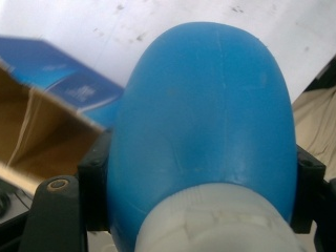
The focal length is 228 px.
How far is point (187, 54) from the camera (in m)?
0.077
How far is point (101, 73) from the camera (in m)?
0.366
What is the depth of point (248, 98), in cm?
7.1
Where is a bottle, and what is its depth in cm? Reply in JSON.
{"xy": [206, 121], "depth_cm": 6.7}
